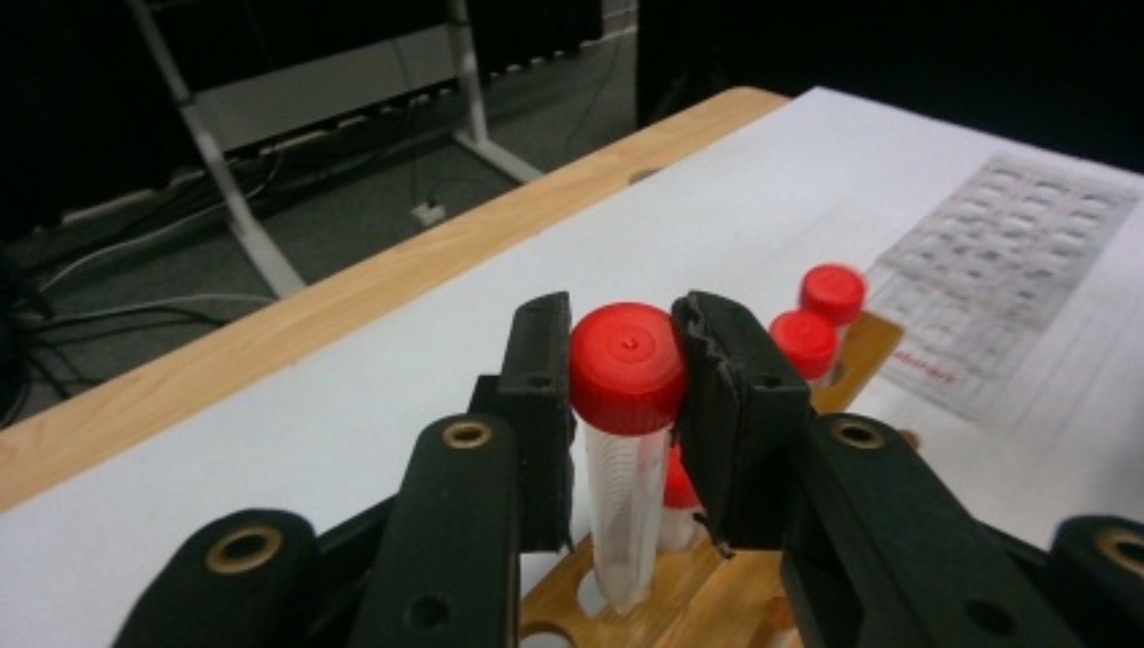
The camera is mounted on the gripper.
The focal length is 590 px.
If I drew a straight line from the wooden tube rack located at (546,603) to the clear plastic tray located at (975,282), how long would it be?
That's roughly 0.26 m.
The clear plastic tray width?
About 0.08 m, judging by the image.
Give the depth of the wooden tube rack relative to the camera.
The depth is 0.17 m.
